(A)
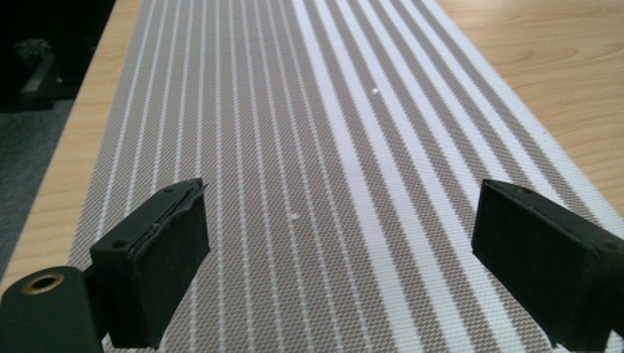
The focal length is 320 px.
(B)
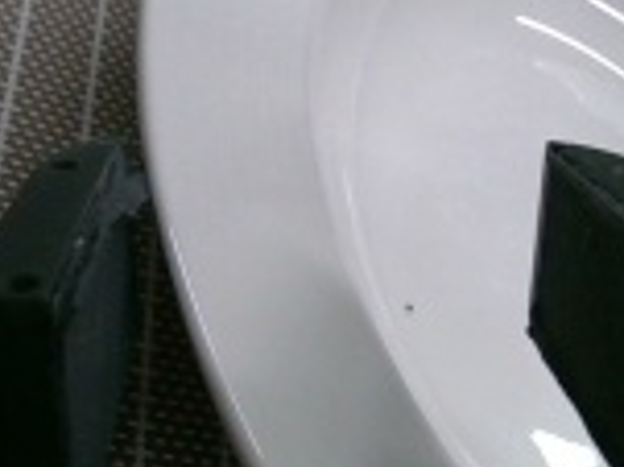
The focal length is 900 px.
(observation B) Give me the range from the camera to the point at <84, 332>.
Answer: 74 mm
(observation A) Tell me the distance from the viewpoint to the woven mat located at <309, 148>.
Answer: 207 mm
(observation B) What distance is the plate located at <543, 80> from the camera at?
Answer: 193 mm
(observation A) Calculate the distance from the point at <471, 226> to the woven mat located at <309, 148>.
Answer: 106 mm
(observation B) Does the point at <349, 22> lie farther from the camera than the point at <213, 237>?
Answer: yes
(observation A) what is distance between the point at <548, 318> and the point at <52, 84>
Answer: 1590 mm
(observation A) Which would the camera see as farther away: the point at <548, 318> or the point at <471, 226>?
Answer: the point at <471, 226>
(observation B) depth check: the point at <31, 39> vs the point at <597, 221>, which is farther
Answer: the point at <31, 39>
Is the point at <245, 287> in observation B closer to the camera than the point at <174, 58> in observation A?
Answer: yes
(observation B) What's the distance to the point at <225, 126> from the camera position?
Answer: 95 mm
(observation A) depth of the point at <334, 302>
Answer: 151 mm
